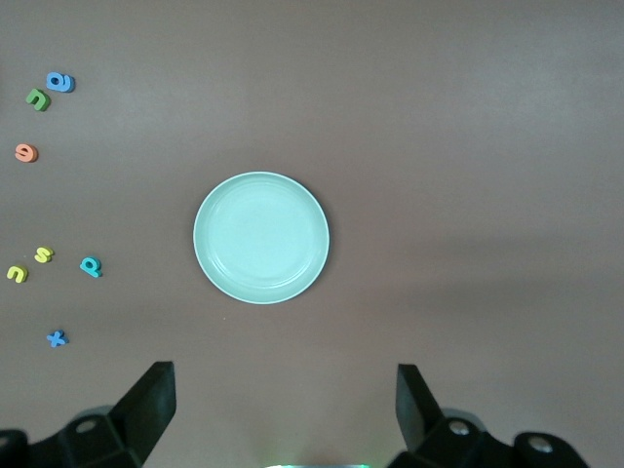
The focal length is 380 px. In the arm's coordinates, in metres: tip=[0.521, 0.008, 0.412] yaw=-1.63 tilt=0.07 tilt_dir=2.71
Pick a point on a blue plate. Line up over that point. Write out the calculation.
Blue plate: at (260, 231)
Going straight down, the gripper lands at: (311, 227)
Error right in the picture ≈ -0.077 m
Error up in the picture ≈ -0.007 m
Picture right, in the arm's axes = (cos(yaw), sin(yaw)) = (cos(-1.63), sin(-1.63)) = (-0.059, -0.998)
Picture up, in the arm's axes = (-sin(yaw), cos(yaw)) = (0.998, -0.059)
Move = error right × picture right + error up × picture up = -0.077 × (-0.059, -0.998) + (-0.007) × (0.998, -0.059) = (-0.002, 0.077) m
Goal = tip + move = (0.521, 0.008) + (-0.002, 0.077) = (0.519, 0.085) m
Length of the move = √((-0.002)² + 0.077²) = 0.077 m
Already lined up (within 0.02 m)? 0.077 ≥ 0.02, so no
